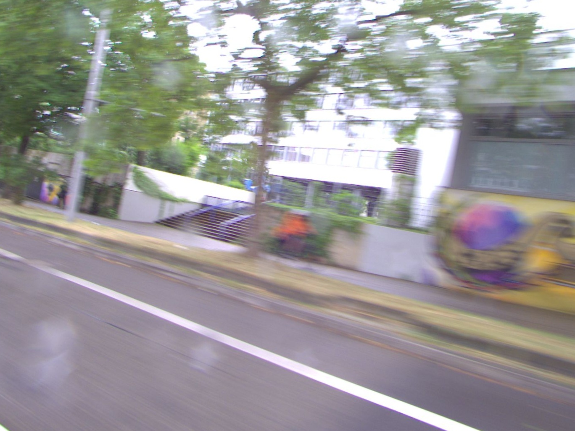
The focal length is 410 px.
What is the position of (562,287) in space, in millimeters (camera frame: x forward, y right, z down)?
(10957, 7321, 1840)

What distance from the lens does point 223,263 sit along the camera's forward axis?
8.66m

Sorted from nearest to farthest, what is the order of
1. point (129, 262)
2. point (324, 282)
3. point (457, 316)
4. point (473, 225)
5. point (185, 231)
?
1. point (457, 316)
2. point (324, 282)
3. point (129, 262)
4. point (473, 225)
5. point (185, 231)

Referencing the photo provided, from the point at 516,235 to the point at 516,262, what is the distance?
0.75 meters

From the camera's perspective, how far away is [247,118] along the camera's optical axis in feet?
48.9

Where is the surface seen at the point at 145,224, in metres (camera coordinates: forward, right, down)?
(24.55, -8.40, 0.48)

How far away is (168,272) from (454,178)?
945 centimetres

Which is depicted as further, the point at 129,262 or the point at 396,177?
the point at 396,177

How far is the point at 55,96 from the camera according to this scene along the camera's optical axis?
1476 cm

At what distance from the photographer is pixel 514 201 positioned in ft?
39.4

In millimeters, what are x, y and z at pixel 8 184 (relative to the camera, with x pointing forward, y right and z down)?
(17054, -11382, -1238)

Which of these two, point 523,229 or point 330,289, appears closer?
point 330,289

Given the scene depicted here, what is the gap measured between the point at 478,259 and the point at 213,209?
1913cm

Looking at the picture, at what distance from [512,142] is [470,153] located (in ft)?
3.98

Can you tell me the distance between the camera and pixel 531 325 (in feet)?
26.8

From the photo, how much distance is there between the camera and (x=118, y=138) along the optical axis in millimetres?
11302

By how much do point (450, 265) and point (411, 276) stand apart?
1.46 meters

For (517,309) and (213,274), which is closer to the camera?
(213,274)

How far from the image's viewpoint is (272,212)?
1881cm

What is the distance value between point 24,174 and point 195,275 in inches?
500

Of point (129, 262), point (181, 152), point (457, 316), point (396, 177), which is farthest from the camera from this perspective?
point (181, 152)

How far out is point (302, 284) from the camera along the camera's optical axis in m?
7.71

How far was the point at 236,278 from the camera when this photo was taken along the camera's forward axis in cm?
812
